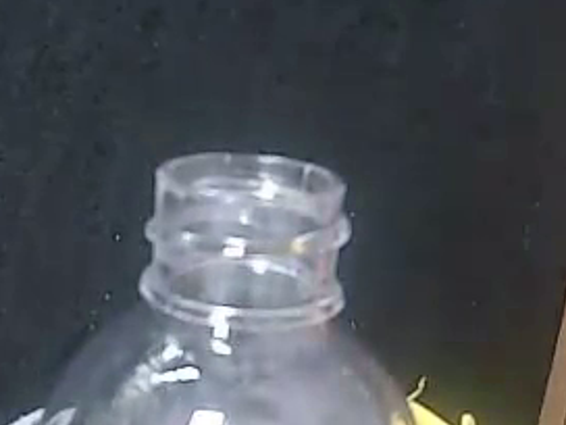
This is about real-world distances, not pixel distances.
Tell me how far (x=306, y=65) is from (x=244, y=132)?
0.021 metres

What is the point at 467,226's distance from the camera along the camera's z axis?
0.669 ft

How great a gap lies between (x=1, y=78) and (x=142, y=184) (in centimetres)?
3.8

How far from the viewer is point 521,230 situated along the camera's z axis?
0.672 feet

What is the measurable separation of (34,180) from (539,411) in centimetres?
11.4

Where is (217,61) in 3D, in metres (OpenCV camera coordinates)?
(-0.014, -0.033, 0.208)

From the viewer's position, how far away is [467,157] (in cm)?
20.8

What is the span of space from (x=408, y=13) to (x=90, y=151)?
0.077m

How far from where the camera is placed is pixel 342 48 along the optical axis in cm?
21.2

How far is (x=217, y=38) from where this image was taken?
210 mm

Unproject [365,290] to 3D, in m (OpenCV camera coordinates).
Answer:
(0.017, 0.016, 0.197)

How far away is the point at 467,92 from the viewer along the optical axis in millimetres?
213

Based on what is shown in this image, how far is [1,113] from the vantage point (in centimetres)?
19.9

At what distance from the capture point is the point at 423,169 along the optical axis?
20.6 centimetres

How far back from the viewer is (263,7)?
0.699 ft

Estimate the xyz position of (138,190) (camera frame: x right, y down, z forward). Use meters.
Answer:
(-0.030, -0.005, 0.198)

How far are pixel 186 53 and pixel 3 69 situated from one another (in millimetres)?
39
